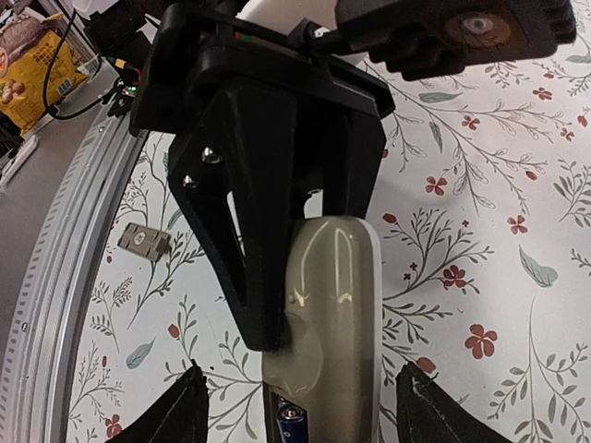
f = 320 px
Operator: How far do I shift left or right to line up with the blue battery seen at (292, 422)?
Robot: 0.003 m left
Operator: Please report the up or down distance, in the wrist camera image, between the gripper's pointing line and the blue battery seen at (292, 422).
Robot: 0.003 m down
